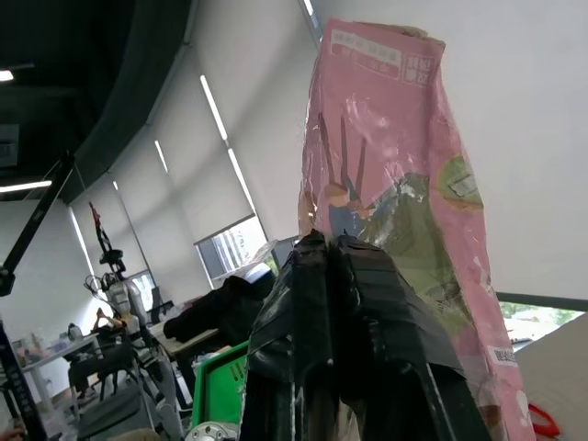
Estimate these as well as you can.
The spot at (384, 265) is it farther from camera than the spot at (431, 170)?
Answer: Nope
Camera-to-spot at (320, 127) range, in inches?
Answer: 4.6 in
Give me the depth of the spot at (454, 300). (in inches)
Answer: 4.3 in
